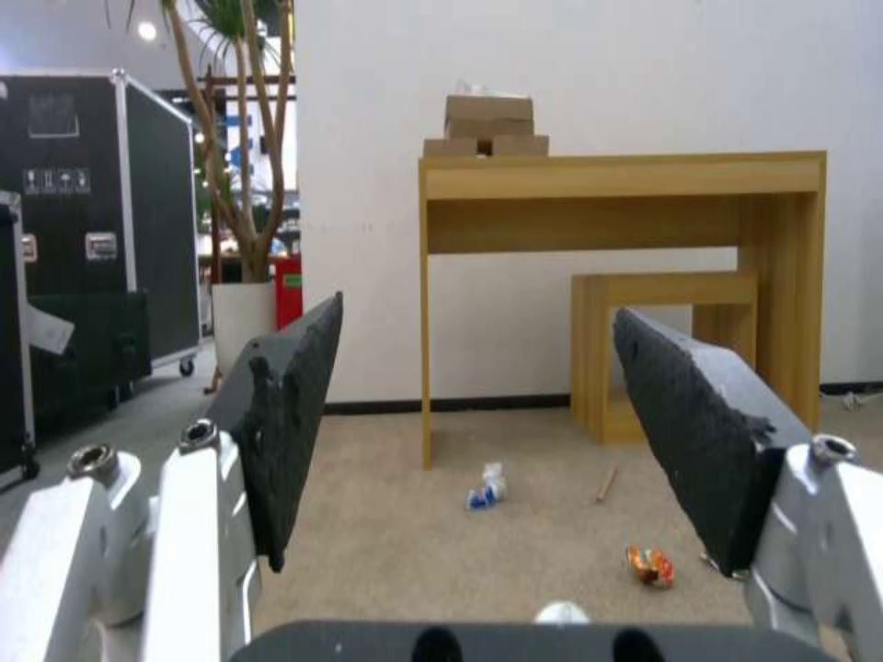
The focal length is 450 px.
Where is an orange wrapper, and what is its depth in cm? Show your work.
Location: (650, 564)
Edge pixels: (629, 564), (673, 571)
Size in pixels = √((673 − 629)² + (571 − 564)²) = 45 px
Real size ≈ 9.0 cm
Distance from the camera = focal length × real size / size in pixels = 450 × 9.0 / 45 = 90.0 cm
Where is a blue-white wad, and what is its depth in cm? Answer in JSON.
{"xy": [486, 487], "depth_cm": 122.9}
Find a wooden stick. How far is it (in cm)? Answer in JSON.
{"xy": [607, 482], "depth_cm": 130.8}
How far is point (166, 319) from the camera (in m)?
2.587
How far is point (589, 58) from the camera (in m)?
2.002
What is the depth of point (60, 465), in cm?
154.9
